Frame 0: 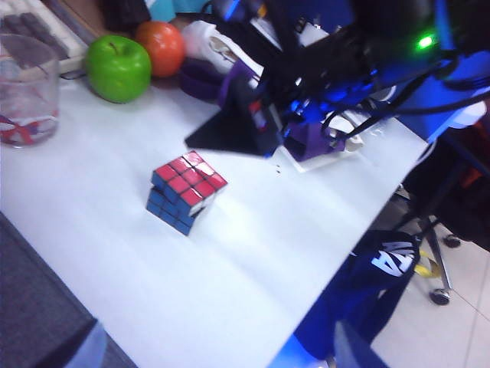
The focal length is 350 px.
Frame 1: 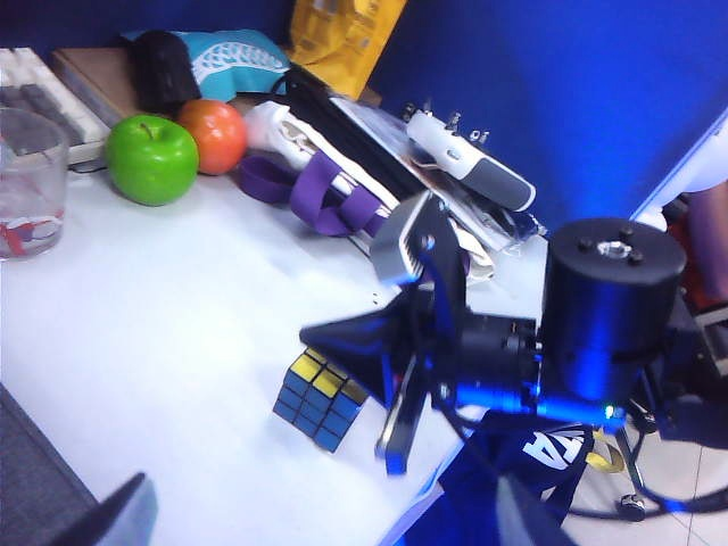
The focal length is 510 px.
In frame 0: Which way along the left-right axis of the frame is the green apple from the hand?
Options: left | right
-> left
